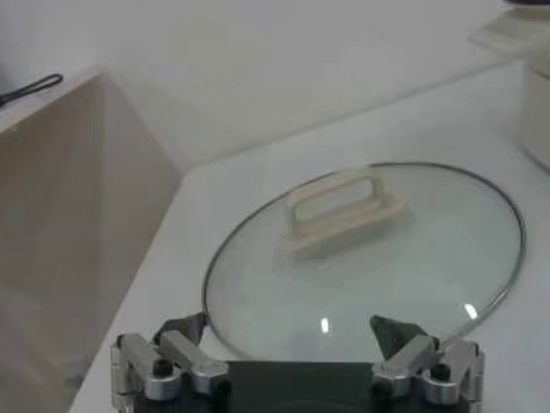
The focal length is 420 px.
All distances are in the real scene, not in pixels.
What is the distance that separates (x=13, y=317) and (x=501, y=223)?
0.95 m

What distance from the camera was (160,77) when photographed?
0.65 m

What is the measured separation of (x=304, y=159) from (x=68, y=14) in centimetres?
40.3

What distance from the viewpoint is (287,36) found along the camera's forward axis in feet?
2.03

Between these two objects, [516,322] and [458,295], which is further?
[458,295]

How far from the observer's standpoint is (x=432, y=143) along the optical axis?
0.50 meters

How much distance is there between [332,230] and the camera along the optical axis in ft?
1.18

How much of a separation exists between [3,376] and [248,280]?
933 millimetres

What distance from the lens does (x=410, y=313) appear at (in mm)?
299

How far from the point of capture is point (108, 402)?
0.32m

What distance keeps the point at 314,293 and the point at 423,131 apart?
287 millimetres

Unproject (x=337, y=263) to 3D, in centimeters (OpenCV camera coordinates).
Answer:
(5.5, 5.0, 36.6)

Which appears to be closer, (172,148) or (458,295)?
(458,295)

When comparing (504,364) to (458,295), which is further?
(458,295)

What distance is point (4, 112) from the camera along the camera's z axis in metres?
0.46

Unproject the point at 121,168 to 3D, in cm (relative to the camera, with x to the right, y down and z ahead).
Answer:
(-26.5, -6.5, 72.6)

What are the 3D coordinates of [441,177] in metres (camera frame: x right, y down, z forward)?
(0.167, -0.029, 0.424)

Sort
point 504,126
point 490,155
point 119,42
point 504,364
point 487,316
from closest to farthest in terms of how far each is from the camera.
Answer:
1. point 504,364
2. point 487,316
3. point 490,155
4. point 504,126
5. point 119,42

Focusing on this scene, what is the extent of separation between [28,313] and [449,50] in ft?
3.09

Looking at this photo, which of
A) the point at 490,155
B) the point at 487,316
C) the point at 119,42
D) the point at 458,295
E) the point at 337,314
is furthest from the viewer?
the point at 119,42

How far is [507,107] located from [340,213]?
0.937 ft

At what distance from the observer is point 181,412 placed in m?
0.13

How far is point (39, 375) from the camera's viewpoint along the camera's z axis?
38.66 inches
